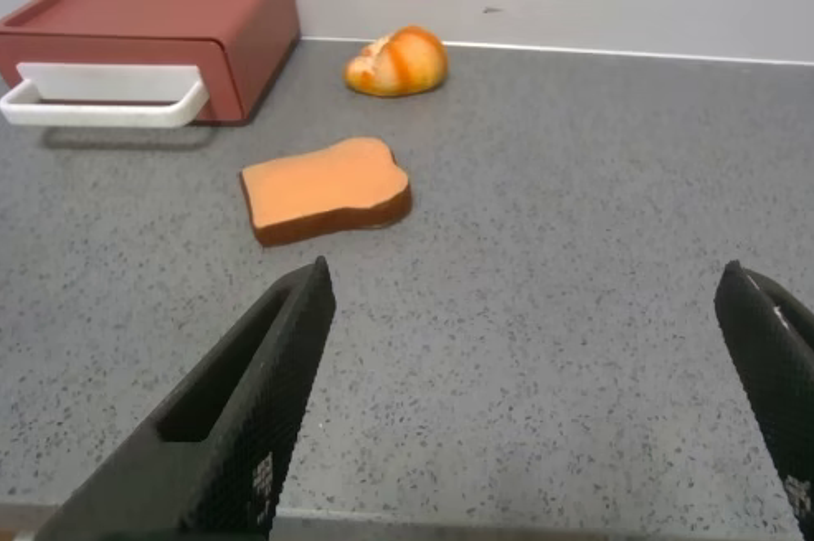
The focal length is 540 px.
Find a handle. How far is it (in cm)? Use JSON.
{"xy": [111, 83], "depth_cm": 45.2}
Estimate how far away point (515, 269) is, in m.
0.371
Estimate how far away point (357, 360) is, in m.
0.315
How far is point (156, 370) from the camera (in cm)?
30.6
